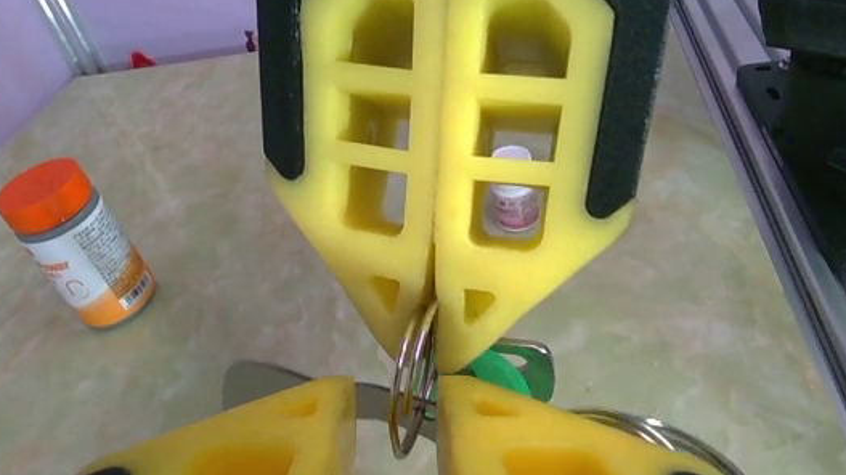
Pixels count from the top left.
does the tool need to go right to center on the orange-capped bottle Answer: No
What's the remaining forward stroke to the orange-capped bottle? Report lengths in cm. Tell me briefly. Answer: About 23.6 centimetres.
